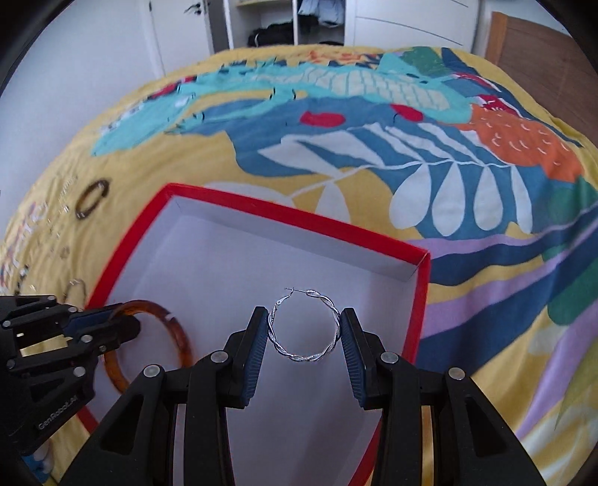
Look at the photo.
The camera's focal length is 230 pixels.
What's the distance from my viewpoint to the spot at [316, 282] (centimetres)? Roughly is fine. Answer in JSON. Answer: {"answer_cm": 15}
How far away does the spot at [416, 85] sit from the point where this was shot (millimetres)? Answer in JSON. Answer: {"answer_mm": 391}
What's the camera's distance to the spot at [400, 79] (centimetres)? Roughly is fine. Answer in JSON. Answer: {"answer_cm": 41}
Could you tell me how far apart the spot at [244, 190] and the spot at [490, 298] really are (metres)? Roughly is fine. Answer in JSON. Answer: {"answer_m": 0.22}
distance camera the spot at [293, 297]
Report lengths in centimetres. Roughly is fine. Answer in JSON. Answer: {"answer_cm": 15}
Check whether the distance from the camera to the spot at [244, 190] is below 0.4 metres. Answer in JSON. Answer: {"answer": true}
